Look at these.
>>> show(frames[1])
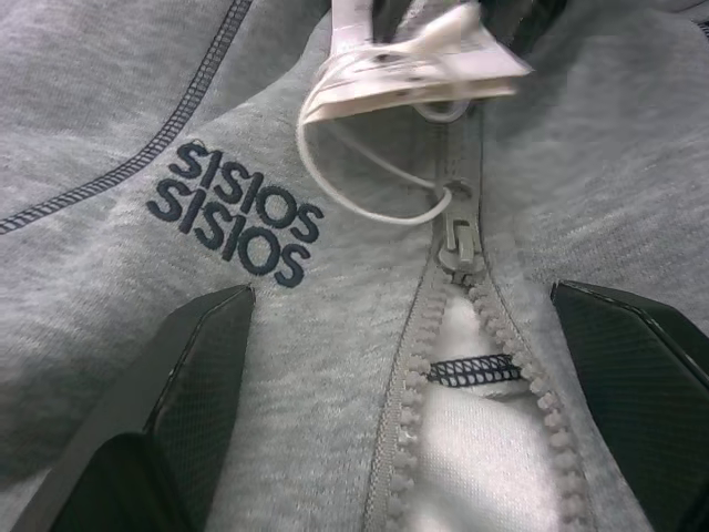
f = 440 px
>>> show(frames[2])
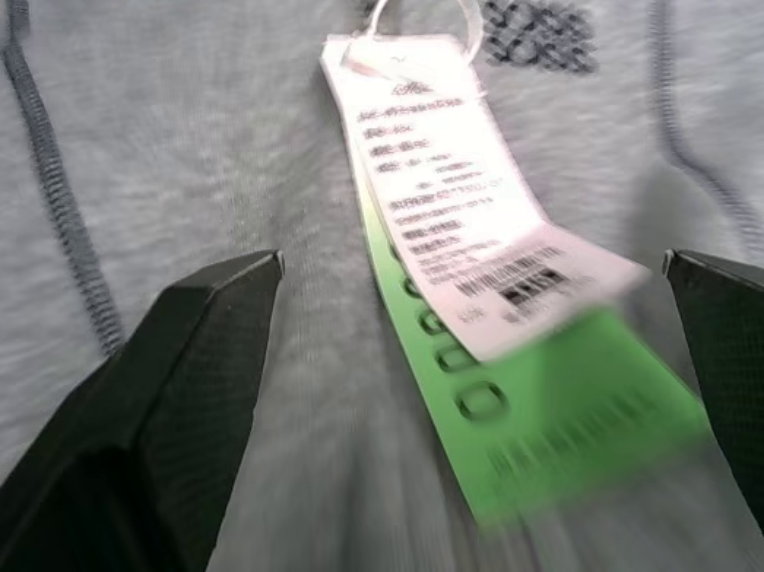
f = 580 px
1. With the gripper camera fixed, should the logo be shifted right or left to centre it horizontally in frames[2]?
left
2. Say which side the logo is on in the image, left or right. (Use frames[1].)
left
